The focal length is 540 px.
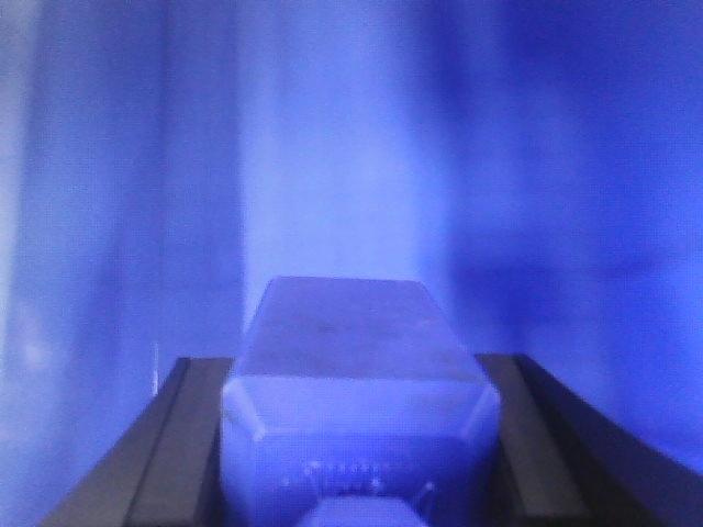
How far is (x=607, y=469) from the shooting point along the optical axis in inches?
2.82

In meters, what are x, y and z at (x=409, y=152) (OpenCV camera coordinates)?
(0.041, -0.066, 0.387)

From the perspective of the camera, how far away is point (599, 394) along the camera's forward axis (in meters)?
0.298

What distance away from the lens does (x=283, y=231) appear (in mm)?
368

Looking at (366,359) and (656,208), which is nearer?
(366,359)

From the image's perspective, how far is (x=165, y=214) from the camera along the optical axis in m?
0.367

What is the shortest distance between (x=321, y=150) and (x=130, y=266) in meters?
0.148

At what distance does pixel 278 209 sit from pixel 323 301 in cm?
27.4

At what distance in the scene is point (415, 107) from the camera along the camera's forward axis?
15.64 inches

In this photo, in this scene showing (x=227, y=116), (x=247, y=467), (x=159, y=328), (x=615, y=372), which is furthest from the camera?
(x=227, y=116)

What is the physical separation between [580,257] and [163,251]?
0.853 feet

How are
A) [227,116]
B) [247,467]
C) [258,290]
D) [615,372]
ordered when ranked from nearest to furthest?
[247,467] < [615,372] < [258,290] < [227,116]

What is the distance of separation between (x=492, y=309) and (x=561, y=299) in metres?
0.039

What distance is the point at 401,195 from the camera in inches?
14.74

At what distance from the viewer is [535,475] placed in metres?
0.076

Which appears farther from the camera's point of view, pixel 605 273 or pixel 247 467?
pixel 605 273

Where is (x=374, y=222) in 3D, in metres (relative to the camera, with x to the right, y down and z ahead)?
(0.015, -0.015, 0.368)

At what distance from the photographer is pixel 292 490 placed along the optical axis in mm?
75

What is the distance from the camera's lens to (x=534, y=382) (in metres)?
0.096

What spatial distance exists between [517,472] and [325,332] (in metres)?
0.036

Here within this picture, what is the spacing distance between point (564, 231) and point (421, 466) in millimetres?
282

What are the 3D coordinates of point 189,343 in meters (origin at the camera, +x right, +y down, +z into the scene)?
(-0.100, 0.060, 0.335)

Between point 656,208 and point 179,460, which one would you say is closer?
point 179,460
